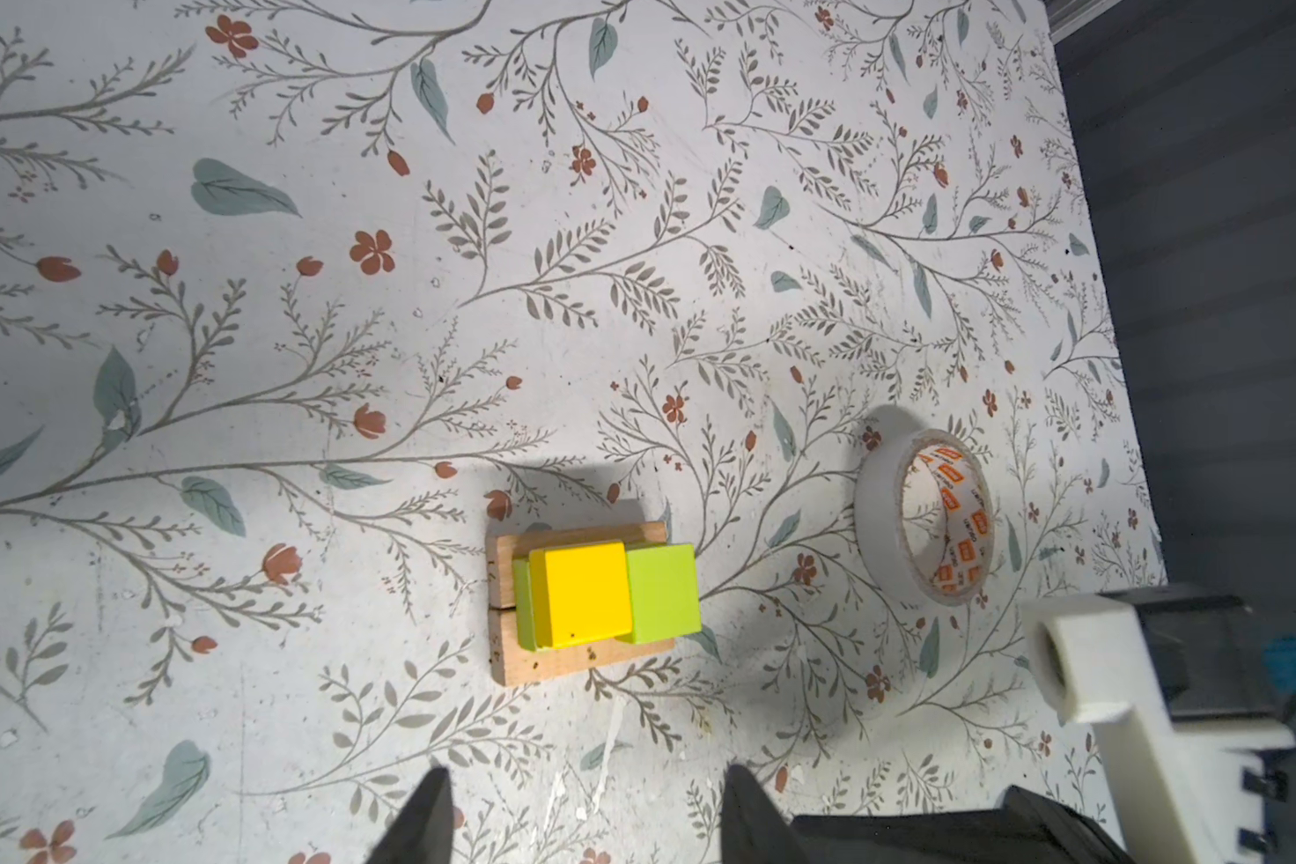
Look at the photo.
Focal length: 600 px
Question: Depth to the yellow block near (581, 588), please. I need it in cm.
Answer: The camera is 19.7 cm from the yellow block near (581, 588).

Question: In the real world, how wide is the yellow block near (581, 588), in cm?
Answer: Maybe 3.3 cm.

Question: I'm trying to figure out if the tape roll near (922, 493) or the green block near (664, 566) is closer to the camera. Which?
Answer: Looks like the green block.

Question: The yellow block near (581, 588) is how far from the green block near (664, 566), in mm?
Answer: I get 34 mm.

